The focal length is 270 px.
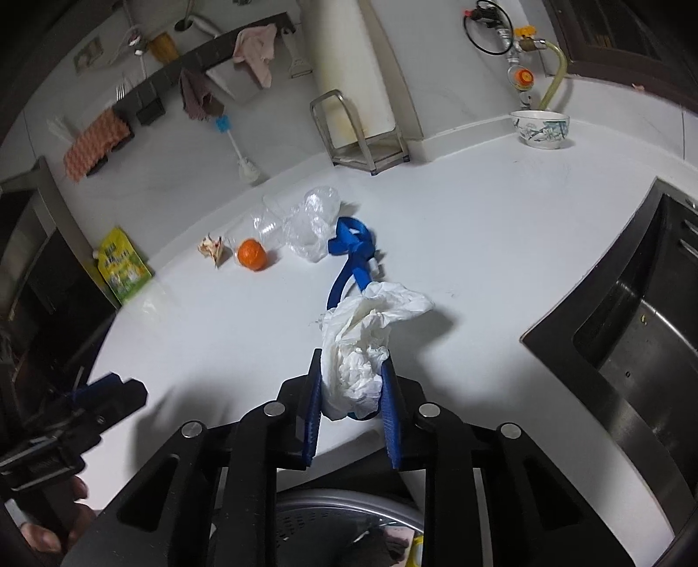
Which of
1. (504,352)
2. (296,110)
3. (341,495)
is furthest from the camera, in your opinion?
(296,110)

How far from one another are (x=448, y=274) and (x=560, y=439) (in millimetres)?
141

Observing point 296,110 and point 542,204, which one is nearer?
point 542,204

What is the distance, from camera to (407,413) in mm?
76

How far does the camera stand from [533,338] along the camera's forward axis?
0.425 ft

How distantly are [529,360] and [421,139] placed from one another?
1.311ft

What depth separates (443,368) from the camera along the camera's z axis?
14.2cm

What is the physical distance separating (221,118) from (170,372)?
1.700 ft

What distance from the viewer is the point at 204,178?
51.1 cm

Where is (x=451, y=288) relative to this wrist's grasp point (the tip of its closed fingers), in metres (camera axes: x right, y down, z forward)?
(0.071, -0.043, 0.054)

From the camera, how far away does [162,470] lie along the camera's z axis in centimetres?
4.6

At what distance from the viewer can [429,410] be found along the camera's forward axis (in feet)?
0.248

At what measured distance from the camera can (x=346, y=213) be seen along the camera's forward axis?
34.2 cm

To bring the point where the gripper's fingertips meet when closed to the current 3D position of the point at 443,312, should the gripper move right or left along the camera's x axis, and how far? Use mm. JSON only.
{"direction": "right", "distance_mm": 60}

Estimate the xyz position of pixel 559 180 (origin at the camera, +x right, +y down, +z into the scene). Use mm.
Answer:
(262, -148, 238)

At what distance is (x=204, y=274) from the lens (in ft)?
1.267

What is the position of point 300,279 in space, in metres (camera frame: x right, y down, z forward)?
(-0.049, -0.018, 0.263)

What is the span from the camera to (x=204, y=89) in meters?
0.341

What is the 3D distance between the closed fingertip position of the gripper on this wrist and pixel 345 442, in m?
0.042

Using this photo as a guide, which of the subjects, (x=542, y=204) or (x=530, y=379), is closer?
(x=530, y=379)

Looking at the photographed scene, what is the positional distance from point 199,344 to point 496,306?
271 millimetres

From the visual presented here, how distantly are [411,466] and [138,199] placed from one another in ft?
2.363

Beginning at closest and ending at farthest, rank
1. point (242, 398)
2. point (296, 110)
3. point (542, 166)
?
point (242, 398)
point (542, 166)
point (296, 110)

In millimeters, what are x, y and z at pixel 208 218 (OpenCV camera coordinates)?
(-339, -189, 561)

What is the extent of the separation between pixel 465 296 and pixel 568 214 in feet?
0.520

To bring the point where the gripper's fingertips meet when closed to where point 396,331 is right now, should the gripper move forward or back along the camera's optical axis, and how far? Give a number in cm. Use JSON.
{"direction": "forward", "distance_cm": 4.4}
